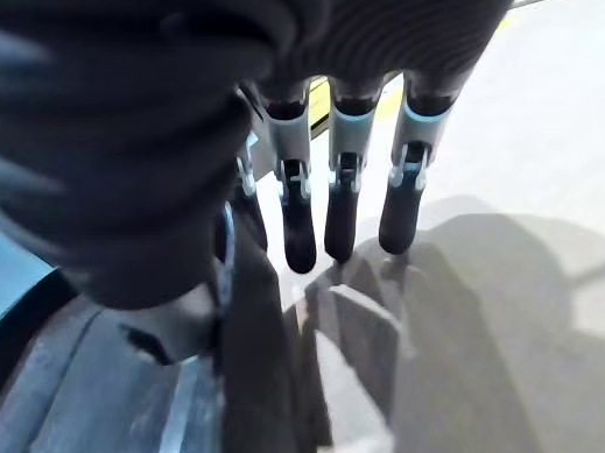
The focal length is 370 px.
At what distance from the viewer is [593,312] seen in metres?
0.077

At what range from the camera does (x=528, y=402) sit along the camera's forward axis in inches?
2.79

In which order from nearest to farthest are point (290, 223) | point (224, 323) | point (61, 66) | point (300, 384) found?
point (61, 66) → point (224, 323) → point (300, 384) → point (290, 223)

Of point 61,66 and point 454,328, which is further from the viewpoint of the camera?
point 454,328

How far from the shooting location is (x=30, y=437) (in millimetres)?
95

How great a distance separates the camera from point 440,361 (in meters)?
0.087

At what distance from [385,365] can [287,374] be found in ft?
0.087

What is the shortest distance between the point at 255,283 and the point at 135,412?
44mm

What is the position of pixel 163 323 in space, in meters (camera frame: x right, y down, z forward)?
(-0.027, 0.019, 0.068)

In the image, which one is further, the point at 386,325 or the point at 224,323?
the point at 386,325

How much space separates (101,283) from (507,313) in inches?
3.43

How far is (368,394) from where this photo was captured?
0.090 m

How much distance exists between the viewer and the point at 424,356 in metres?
0.090

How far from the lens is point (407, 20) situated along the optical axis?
71 mm

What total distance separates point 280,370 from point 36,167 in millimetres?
62

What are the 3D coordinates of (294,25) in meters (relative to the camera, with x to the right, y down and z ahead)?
(-0.001, -0.031, 0.060)

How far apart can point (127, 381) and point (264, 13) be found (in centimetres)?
9.5

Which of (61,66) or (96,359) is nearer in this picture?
(61,66)

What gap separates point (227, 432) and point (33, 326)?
11.3 centimetres

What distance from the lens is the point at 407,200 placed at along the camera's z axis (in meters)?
0.125

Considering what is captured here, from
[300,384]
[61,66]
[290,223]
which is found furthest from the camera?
[290,223]

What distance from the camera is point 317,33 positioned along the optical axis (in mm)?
67

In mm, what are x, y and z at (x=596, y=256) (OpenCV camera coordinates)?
(68, 7, 87)
